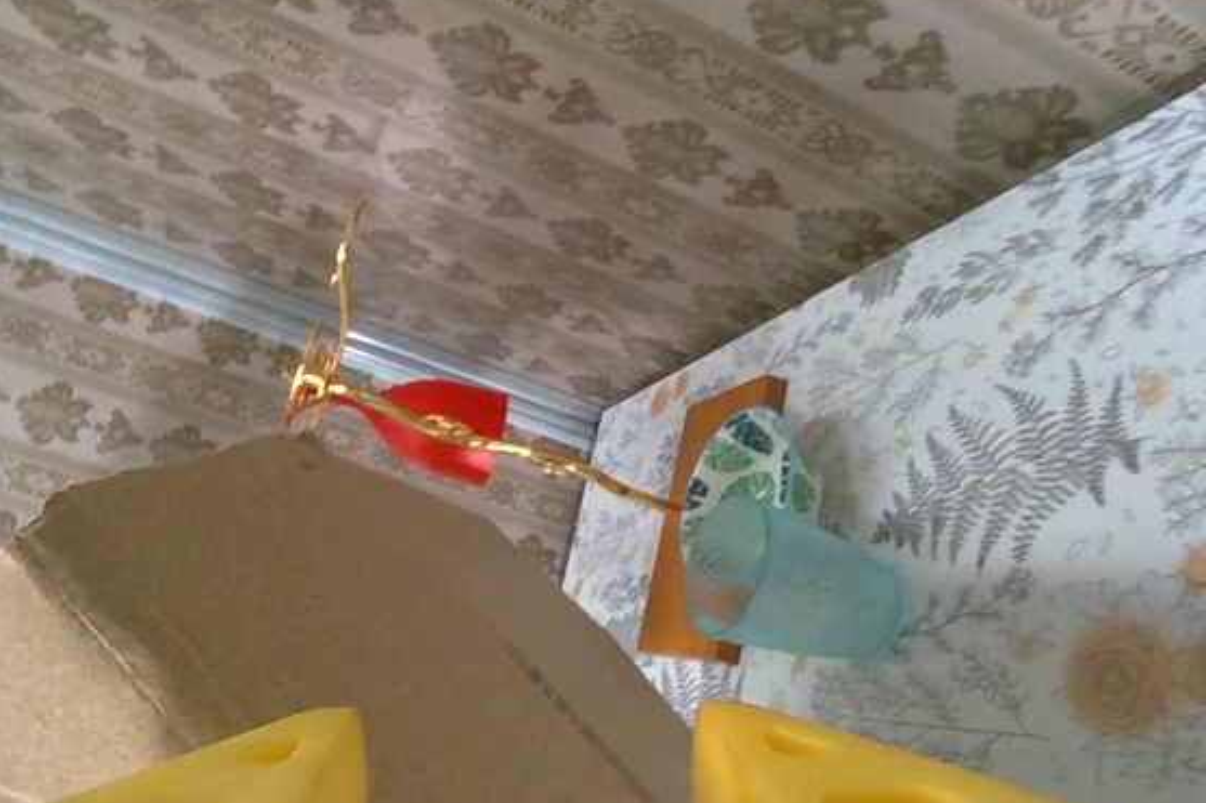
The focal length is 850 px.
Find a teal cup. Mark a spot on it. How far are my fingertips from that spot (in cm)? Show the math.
Where the fingertips would meet: pixel (530, 743), depth ≈ 9.3 cm
Teal cup: pixel (776, 583), depth ≈ 41.3 cm
Forward = object depth − fingertip depth = 41.3 − 9.3 = 32.0 cm
Right of the fingertips ≈ 12.4 cm
Down from the fingertips ≈ 4.4 cm
Total distance = √(forward² + right² + down²) = √(32.0² + 12.4² + 4.4²) = 34.6 cm
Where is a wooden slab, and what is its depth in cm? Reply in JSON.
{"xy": [670, 633], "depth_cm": 63.9}
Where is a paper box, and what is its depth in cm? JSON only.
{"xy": [96, 680], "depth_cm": 11.2}
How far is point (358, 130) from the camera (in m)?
0.620
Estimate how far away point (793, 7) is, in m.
0.422
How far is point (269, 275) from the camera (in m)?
0.908
